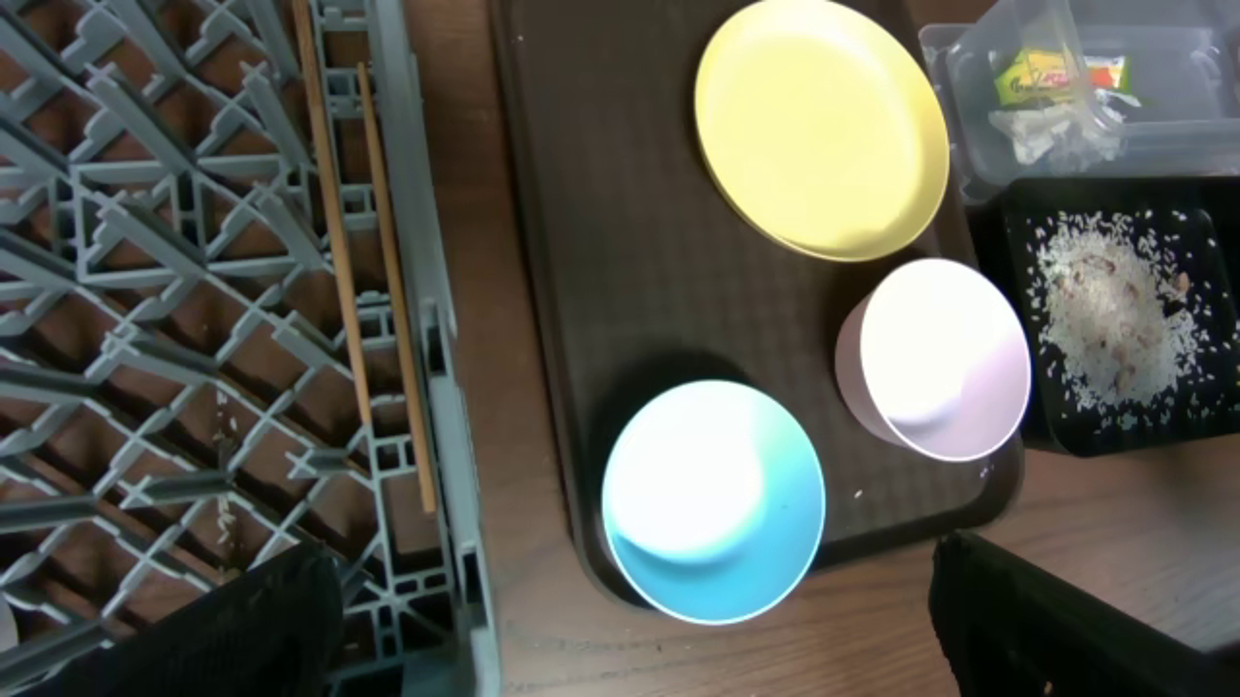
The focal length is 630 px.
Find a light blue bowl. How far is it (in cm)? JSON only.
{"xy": [715, 502], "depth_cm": 36.0}
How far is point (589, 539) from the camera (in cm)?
33.9
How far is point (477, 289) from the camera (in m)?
0.351
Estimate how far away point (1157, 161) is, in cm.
44.9
